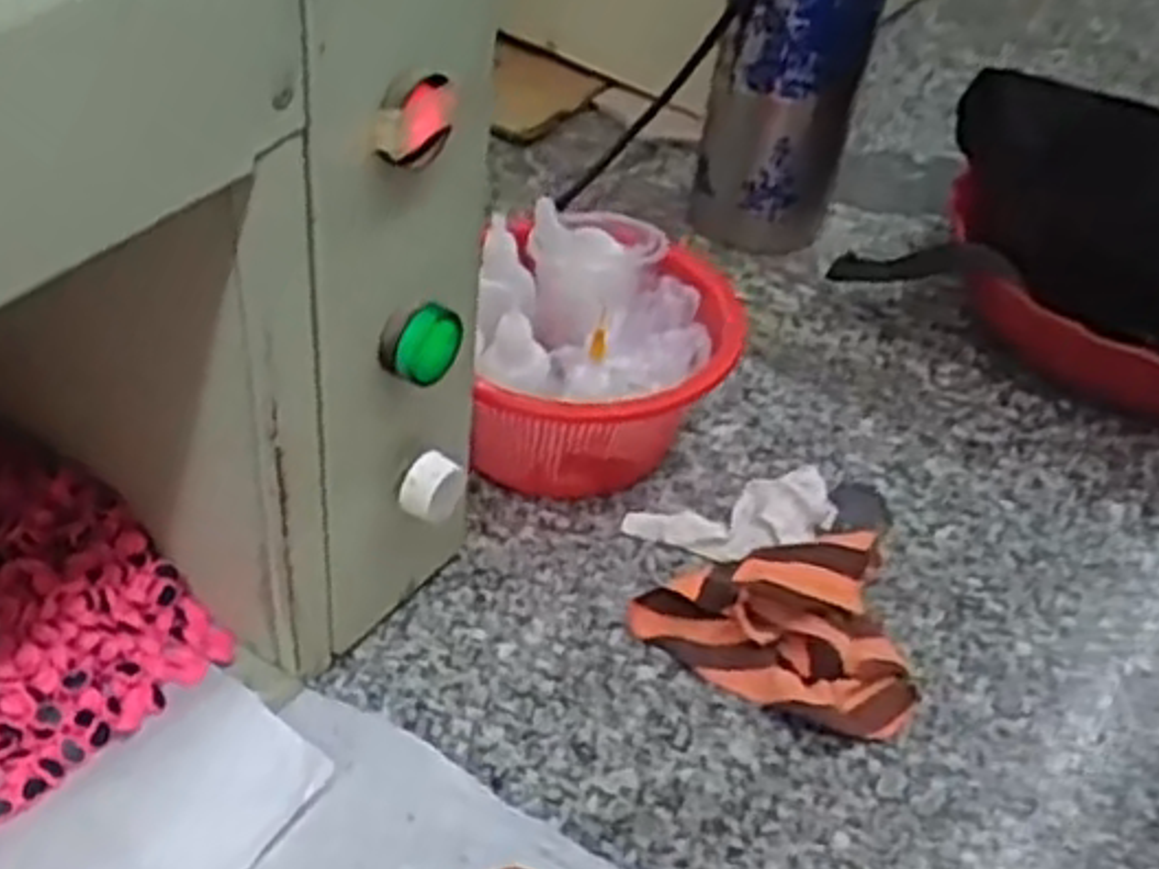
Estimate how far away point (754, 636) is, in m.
0.513
